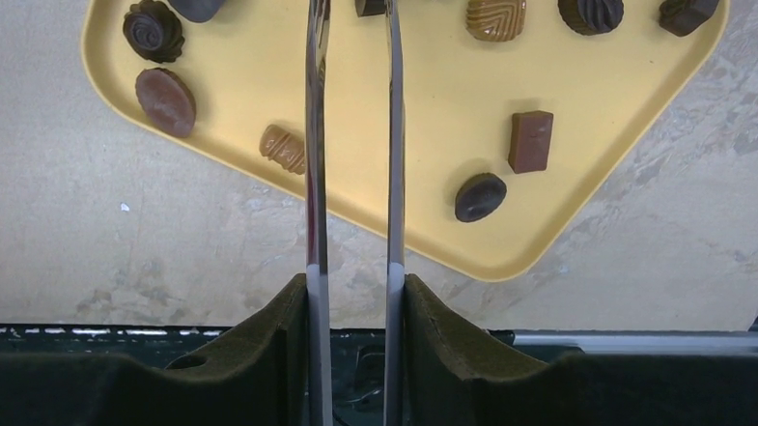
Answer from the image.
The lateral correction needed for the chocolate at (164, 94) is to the left.
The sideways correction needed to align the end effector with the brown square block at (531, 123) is 10.3 cm right.
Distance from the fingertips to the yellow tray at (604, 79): 21.6 cm.
